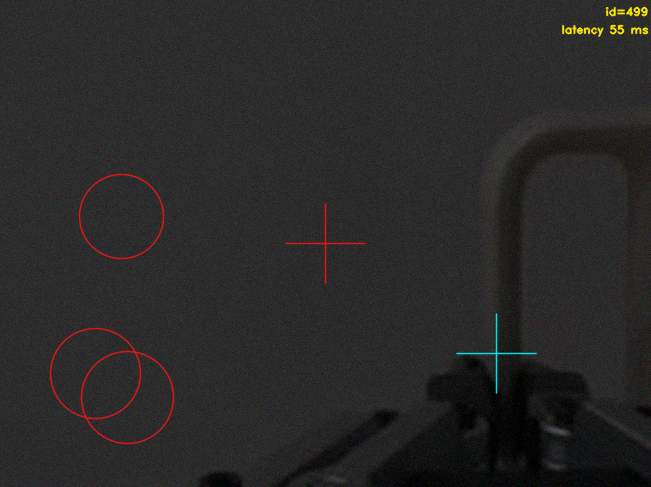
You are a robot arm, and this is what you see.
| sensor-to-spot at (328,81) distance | 53 cm |
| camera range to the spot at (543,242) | 53 cm |
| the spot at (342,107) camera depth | 53 cm |
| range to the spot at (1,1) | 54 cm |
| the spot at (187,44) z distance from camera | 53 cm |
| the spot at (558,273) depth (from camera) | 53 cm |
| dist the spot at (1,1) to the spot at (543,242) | 33 cm |
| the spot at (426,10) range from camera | 52 cm |
